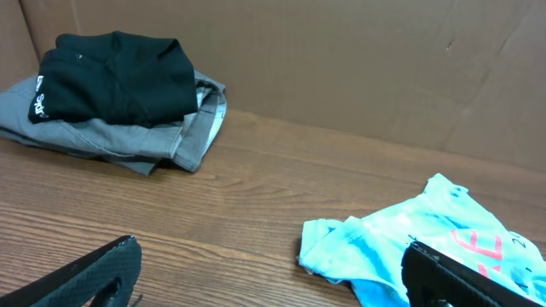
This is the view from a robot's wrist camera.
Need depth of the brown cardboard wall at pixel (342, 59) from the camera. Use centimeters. roughly 54.2 cm
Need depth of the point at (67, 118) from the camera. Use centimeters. roughly 35.2 cm
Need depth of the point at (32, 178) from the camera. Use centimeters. roughly 33.0 cm
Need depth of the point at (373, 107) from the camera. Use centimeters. roughly 59.0 cm
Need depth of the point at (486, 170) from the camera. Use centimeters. roughly 57.9 cm
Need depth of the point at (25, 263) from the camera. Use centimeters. roughly 24.2 cm
